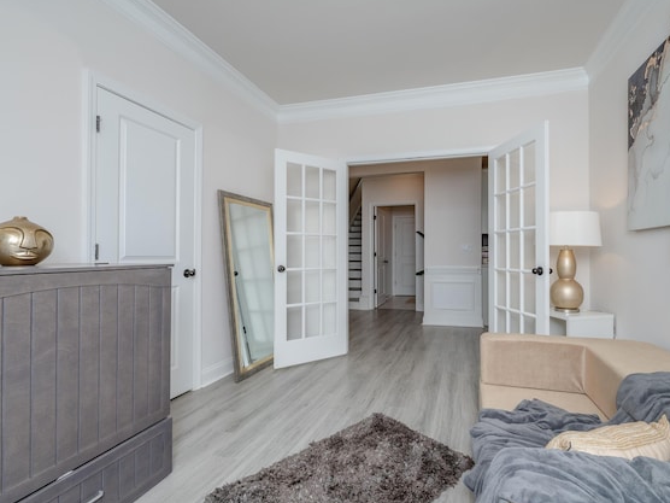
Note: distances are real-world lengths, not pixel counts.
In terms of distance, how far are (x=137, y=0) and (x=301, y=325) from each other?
2.81 m

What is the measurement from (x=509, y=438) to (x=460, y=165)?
4815mm

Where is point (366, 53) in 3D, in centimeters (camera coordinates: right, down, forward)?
(26, -163, 306)

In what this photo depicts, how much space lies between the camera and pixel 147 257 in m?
2.46

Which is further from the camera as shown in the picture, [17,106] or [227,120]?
[227,120]

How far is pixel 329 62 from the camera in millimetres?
3187

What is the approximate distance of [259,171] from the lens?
3.85 metres

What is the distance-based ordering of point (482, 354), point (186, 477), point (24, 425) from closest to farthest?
point (24, 425) → point (186, 477) → point (482, 354)

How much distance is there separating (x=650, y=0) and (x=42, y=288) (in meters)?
3.45

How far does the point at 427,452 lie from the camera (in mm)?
1896

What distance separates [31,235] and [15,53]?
1.04m

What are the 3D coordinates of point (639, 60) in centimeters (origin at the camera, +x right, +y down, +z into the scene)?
(194, -121, 240)

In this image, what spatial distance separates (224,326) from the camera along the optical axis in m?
3.23

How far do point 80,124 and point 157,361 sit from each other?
4.48 feet

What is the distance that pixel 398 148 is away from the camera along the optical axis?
153 inches

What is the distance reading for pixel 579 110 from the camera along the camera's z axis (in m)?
3.40

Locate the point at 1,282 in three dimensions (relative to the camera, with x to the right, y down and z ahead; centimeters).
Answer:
(-101, 9, 110)

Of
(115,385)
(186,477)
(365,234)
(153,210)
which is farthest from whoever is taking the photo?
(365,234)

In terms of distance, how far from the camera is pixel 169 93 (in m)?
2.66

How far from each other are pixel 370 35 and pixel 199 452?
9.82 feet

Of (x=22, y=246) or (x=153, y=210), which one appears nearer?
(x=22, y=246)

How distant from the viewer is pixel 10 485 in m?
1.10

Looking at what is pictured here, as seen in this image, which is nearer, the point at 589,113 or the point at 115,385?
the point at 115,385
